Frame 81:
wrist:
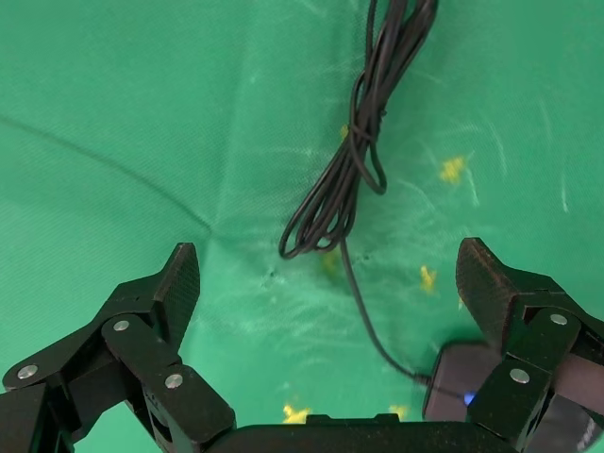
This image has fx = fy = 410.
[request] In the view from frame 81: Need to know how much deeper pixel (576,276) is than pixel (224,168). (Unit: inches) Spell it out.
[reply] two inches
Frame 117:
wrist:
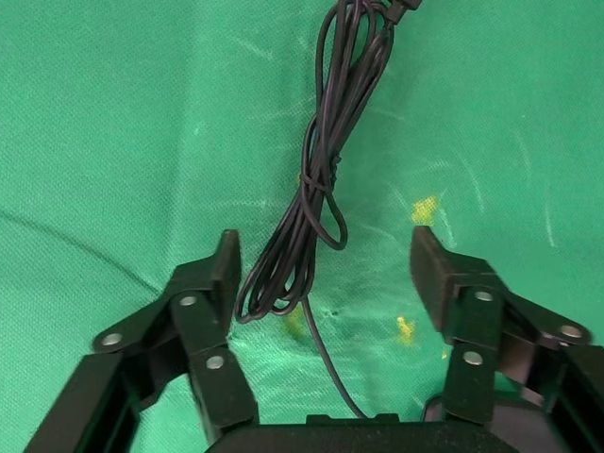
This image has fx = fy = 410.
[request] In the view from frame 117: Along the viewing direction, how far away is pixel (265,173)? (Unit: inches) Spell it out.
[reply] seven inches
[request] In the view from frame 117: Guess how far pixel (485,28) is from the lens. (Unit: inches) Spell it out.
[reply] seven inches
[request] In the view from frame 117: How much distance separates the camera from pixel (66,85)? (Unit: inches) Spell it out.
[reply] six inches
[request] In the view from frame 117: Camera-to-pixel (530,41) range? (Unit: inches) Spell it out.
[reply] seven inches
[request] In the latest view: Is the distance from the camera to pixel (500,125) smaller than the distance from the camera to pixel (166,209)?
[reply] no
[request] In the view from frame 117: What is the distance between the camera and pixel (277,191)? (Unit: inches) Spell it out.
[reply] seven inches
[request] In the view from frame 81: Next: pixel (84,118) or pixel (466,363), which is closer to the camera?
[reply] pixel (84,118)
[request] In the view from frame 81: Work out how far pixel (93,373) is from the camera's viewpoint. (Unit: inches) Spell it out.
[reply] four inches
